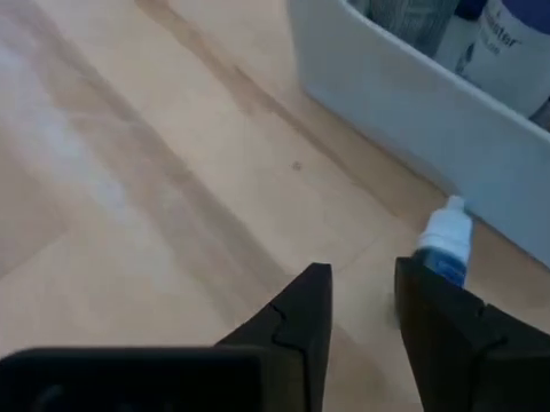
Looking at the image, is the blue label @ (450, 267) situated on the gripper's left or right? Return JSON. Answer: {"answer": "right"}
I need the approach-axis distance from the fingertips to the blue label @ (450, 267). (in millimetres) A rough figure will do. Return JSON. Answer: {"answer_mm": 10}
